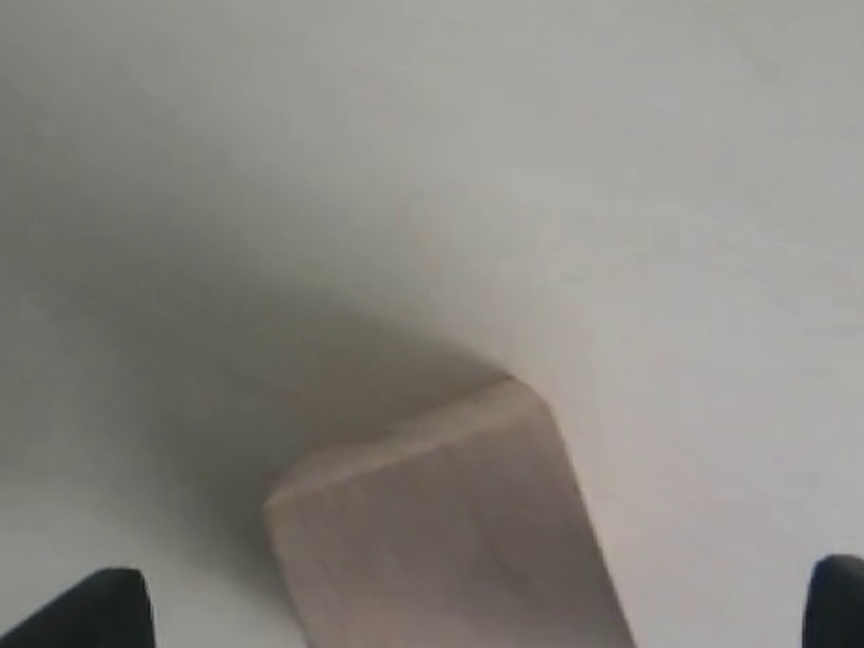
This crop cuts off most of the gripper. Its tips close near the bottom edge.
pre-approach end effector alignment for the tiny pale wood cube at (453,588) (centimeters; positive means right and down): (-0.3, -0.8)
